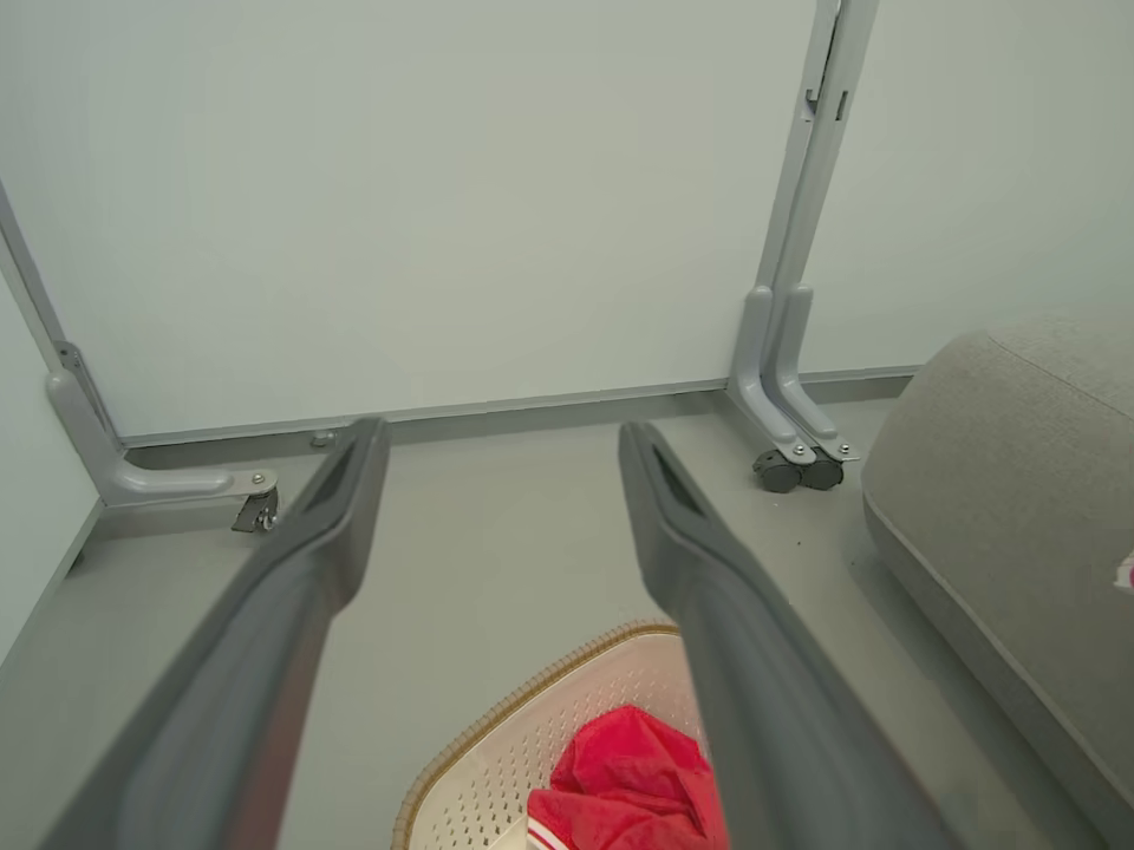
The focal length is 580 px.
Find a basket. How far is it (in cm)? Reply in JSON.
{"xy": [625, 671], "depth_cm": 49.1}
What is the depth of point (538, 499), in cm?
81.7
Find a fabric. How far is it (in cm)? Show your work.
Location: (1003, 468)
Edges: (1044, 316), (1058, 778)
Span in the image = √((1058 − 1044)² + (778 − 316)²) = 462 px
Actual span ≈ 39.8 cm
Distance = focal length × actual span ÷ span in the image = 580 × 39.8 ÷ 462 = 50.0 cm
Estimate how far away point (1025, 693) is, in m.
0.47
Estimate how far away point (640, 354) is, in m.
0.88
